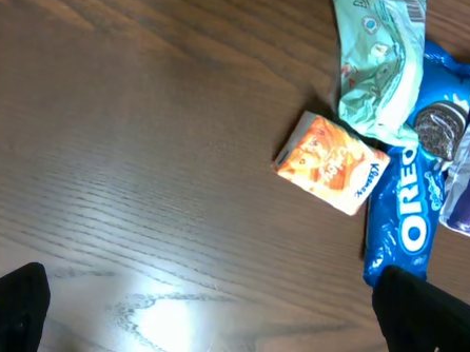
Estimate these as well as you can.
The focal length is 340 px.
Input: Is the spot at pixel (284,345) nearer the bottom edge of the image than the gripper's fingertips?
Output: yes
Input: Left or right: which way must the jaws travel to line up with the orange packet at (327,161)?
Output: right
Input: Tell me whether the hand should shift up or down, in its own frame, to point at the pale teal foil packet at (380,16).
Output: up
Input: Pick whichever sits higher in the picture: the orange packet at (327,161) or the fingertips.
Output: the orange packet at (327,161)
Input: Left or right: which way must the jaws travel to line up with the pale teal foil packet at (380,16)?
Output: right
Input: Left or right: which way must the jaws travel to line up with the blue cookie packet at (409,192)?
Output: right
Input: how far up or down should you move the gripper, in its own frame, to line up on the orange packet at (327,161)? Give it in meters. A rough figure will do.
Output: 0.04 meters down
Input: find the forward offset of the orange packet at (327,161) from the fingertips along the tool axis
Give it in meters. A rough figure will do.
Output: around 0.16 meters
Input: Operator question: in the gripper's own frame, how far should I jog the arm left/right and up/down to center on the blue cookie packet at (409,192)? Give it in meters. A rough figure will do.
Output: 0.16 meters to the right, 0.06 meters down
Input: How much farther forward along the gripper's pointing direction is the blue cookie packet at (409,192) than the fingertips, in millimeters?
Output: around 157 millimeters
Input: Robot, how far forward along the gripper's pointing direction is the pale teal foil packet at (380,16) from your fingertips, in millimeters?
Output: around 173 millimeters
